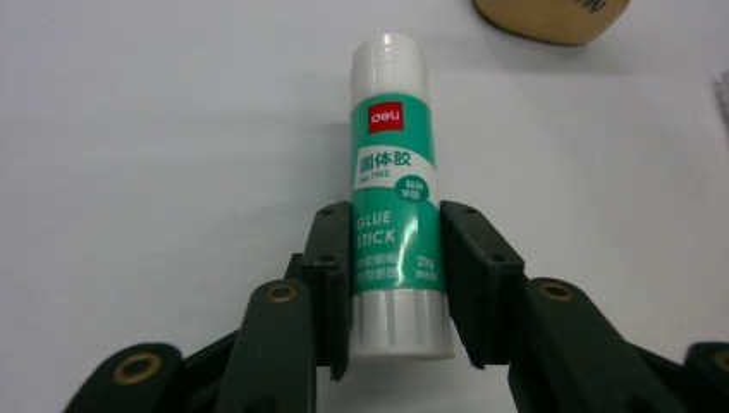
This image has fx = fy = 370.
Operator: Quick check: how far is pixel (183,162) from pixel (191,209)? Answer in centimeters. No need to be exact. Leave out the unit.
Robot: 2
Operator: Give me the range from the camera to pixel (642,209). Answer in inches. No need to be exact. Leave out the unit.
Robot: 6
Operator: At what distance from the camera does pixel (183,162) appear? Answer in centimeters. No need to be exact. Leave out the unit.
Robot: 13
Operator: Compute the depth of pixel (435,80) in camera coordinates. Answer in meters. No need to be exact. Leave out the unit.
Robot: 0.17
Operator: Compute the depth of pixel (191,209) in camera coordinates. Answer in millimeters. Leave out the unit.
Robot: 119
